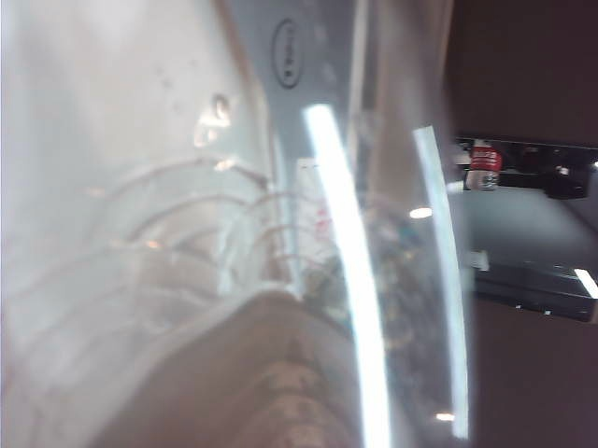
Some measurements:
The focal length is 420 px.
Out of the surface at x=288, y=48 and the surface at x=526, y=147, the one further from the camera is the surface at x=526, y=147.
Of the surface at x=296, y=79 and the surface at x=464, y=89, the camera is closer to the surface at x=296, y=79.
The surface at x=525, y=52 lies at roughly 469 millimetres from the camera.
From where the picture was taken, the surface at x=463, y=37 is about 494 millimetres away.
